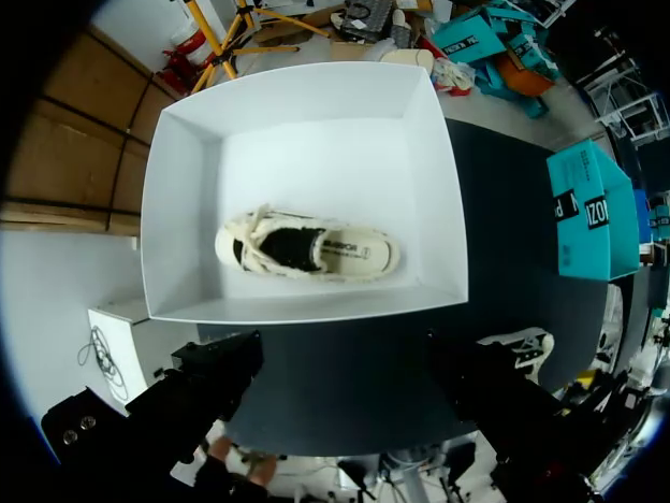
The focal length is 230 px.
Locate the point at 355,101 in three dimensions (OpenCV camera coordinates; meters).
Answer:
(0.030, -0.231, 0.293)

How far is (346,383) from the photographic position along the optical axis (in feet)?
1.116

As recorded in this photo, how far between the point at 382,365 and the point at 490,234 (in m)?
0.298

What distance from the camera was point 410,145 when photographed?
12.80 inches

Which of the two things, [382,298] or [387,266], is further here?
[387,266]

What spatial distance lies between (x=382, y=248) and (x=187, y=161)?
348 mm

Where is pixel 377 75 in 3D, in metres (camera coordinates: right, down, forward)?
(0.053, -0.232, 0.230)

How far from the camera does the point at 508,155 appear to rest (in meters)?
0.339

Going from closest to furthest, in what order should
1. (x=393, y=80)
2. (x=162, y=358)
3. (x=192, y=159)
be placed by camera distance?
(x=393, y=80) < (x=192, y=159) < (x=162, y=358)

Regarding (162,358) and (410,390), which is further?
(162,358)

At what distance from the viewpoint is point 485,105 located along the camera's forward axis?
109.6 cm

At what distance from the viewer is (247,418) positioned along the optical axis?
0.344 metres

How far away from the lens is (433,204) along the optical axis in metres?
0.269

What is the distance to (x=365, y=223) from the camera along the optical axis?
13.45 inches

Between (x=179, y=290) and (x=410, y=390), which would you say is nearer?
(x=179, y=290)

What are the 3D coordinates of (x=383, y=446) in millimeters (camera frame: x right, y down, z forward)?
(99, 409, 337)

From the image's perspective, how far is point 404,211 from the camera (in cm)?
34.1

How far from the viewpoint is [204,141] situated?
0.341 metres

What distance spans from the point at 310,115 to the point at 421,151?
0.187 meters

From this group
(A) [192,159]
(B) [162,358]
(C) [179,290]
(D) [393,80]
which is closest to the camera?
(D) [393,80]

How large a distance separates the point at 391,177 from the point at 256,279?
0.269 m

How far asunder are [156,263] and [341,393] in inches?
14.05

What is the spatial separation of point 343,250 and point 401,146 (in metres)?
0.203
